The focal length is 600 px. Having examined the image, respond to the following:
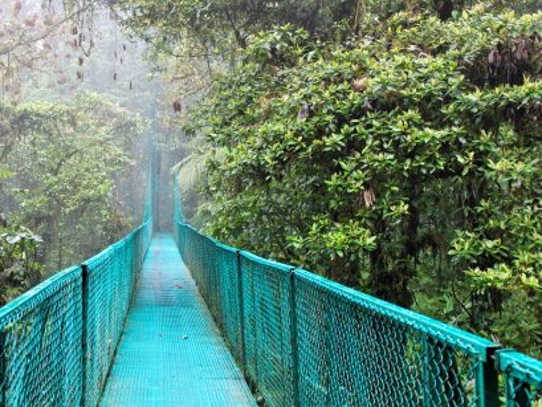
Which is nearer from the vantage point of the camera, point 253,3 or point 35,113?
point 253,3

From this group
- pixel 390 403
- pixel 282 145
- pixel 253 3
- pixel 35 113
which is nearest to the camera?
pixel 390 403

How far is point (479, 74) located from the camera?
505 cm

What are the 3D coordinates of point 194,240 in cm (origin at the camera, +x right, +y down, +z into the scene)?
(-132, 63, 1002)

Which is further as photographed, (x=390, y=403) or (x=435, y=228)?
(x=435, y=228)

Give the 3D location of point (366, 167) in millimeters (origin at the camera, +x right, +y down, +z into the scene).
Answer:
(667, -257, 4574)

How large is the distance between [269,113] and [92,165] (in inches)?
374

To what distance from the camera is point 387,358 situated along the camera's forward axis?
2.04 m

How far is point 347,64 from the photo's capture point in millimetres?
5173

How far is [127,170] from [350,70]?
1624 cm

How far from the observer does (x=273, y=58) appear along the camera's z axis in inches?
256

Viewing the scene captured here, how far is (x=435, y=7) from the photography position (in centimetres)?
624

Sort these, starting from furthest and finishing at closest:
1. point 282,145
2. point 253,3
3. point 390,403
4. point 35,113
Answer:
point 35,113
point 253,3
point 282,145
point 390,403

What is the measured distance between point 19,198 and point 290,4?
9.46m

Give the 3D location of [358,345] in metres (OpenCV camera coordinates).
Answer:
(0.31, 0.53, 2.29)

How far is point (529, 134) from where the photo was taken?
4754 mm

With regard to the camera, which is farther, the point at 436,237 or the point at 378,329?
the point at 436,237

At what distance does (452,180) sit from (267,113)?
6.61 ft

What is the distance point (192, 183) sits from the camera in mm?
12968

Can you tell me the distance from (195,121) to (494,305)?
4.09 m

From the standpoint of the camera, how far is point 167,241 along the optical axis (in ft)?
79.6

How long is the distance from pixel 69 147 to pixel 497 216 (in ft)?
39.3

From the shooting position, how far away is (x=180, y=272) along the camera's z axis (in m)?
12.1
